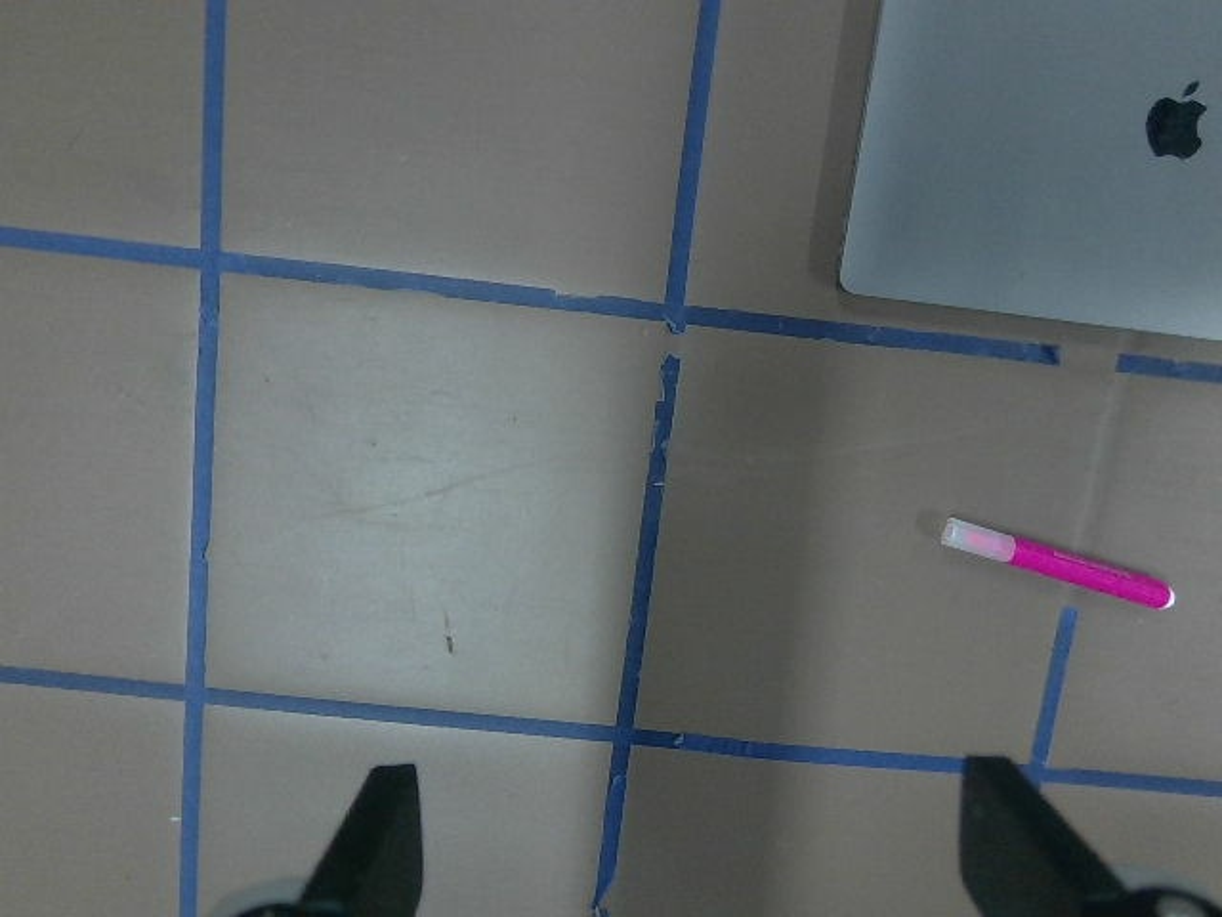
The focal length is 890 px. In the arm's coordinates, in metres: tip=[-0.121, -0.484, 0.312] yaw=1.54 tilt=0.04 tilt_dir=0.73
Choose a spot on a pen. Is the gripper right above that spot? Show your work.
Pen: at (1135, 587)
Spot straight below the gripper: (627, 484)
Error right in the picture ~ 0.279 m
Error up in the picture ~ -0.062 m
Picture right, in the arm's axes = (cos(yaw), sin(yaw)) = (cos(1.54), sin(1.54)) = (0.031, 1.000)
Picture up, in the arm's axes = (-sin(yaw), cos(yaw)) = (-1.000, 0.031)
Move = error right * picture right + error up * picture up = 0.279 * (0.031, 1.000) + (-0.062) * (-1.000, 0.031) = (0.071, 0.277) m
New position = tip + move = (-0.121, -0.484) + (0.071, 0.277) = (-0.050, -0.207) m
Length of the move = sqrt(0.071**2 + 0.277**2) = 0.286 m
Lined up (within 0.02 m)? 0.286 >= 0.02, so no
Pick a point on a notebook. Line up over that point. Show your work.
Notebook: at (1037, 176)
Spot straight below the gripper: (627, 484)
Error right in the picture ~ 0.209 m
Error up in the picture ~ 0.156 m
Picture right, in the arm's axes = (cos(yaw), sin(yaw)) = (cos(1.54), sin(1.54)) = (0.031, 1.000)
Picture up, in the arm's axes = (-sin(yaw), cos(yaw)) = (-1.000, 0.031)
Move = error right * picture right + error up * picture up = 0.209 * (0.031, 1.000) + 0.156 * (-1.000, 0.031) = (-0.150, 0.214) m
New position = tip + move = (-0.121, -0.484) + (-0.150, 0.214) = (-0.271, -0.270) m
Length of the move = sqrt((-0.150)**2 + 0.214**2) = 0.261 m
Lined up before the move (within 0.02 m)? 0.261 >= 0.02, so no
